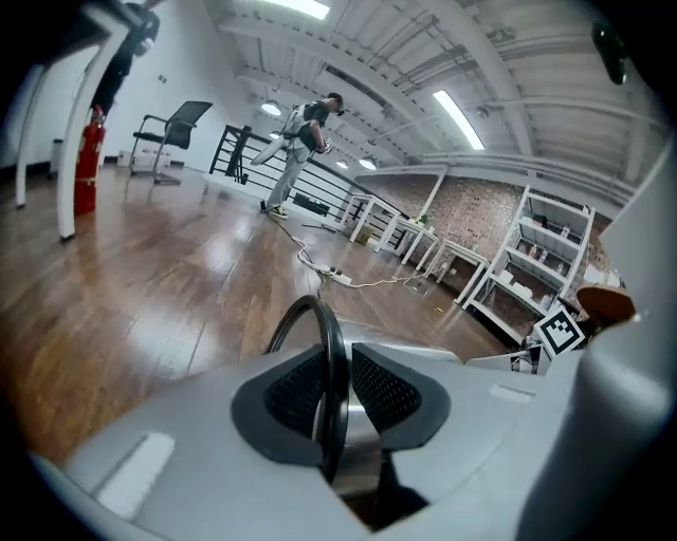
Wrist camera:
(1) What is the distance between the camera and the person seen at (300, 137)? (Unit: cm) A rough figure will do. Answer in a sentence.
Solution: The person seen at (300, 137) sits about 134cm away.
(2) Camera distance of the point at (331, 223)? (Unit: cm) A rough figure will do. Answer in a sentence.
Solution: That's 304cm.
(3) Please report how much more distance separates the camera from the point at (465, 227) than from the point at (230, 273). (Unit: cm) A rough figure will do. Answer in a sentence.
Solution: It's 199cm deeper.
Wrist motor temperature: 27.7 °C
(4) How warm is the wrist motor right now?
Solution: The wrist motor is at 27.7 °C.
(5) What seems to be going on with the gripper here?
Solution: The gripper seems to be holding up a thin, dark, ring-shaped object.
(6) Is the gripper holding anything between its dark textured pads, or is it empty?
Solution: Holding something
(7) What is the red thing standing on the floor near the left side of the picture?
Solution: It is a fire extinguisher.
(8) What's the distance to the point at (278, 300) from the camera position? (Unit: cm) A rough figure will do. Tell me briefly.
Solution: Looks like 52cm.
